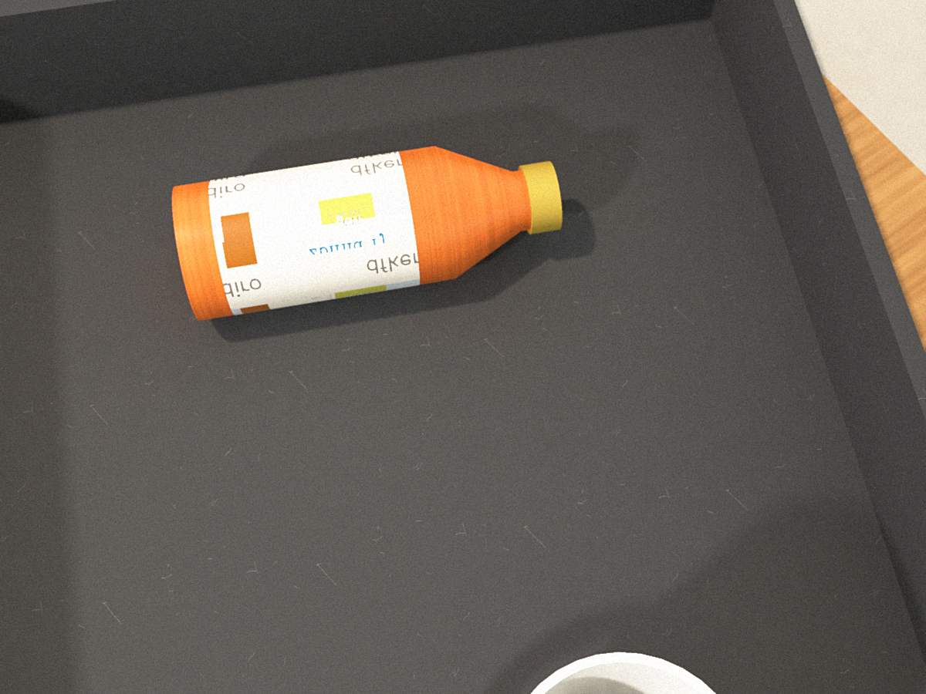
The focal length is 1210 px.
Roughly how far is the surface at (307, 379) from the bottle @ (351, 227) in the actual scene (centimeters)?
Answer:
7.3
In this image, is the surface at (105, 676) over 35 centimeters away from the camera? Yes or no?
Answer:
yes
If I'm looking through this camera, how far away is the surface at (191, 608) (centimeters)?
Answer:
48.0
